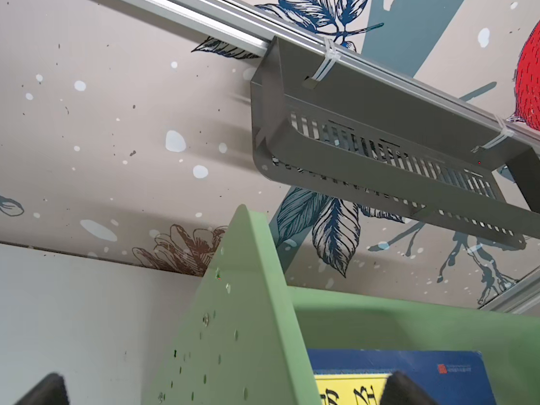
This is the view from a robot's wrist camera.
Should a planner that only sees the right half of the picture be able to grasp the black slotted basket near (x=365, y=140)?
Yes.
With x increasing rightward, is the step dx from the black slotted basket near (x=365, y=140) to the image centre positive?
No.
